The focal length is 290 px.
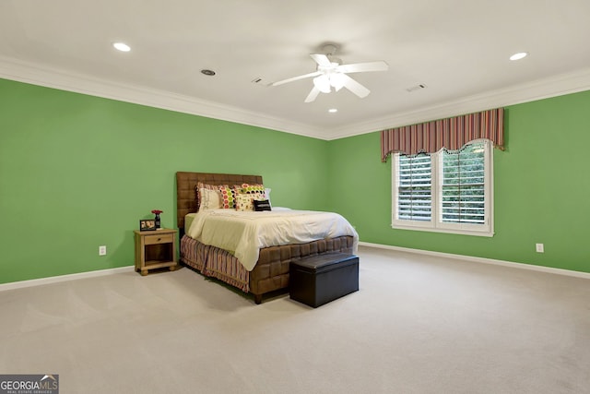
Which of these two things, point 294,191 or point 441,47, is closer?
point 441,47

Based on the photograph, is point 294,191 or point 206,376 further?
point 294,191

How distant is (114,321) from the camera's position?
2.47m

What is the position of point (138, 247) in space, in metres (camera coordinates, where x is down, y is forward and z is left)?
(0.71, 4.02, 2.18)

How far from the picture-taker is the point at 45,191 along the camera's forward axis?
3520 mm

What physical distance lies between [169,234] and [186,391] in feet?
9.25

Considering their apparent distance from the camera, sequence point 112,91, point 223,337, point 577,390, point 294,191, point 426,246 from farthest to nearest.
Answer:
1. point 294,191
2. point 426,246
3. point 112,91
4. point 223,337
5. point 577,390

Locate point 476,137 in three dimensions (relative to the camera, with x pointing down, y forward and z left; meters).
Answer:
(-0.92, 4.52, -2.84)

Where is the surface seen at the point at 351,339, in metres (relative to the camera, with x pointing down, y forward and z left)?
(1.07, 2.17, -0.43)

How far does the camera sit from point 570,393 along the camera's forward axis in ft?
5.13

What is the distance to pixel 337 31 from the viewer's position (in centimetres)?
273

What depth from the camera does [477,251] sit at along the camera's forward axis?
4.62 meters

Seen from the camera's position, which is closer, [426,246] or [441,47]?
[441,47]

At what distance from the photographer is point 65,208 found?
12.0 ft

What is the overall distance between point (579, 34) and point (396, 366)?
3.51 meters

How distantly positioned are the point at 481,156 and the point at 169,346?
4.93 metres

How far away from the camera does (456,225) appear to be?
190 inches

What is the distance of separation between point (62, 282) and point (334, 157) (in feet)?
17.6

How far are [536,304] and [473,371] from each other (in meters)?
1.64

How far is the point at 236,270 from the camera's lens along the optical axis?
3.16 m

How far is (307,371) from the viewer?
178cm

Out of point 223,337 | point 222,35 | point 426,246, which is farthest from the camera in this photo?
point 426,246

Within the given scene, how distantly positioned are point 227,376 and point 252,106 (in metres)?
4.29
